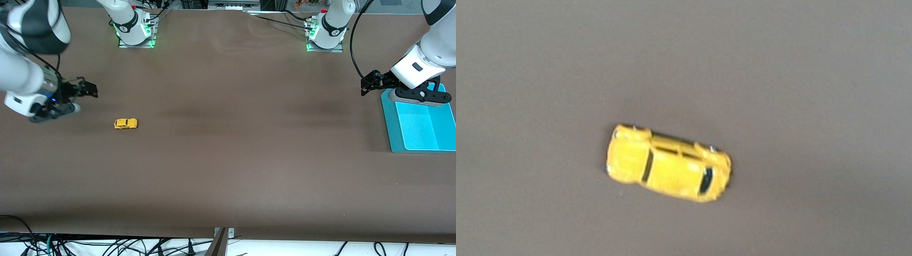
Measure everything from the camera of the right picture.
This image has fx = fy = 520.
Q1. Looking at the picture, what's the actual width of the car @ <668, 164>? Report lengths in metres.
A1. 0.049 metres.

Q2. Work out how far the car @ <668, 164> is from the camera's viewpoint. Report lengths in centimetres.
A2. 42.2 centimetres.

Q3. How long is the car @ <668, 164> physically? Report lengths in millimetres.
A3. 105 millimetres.

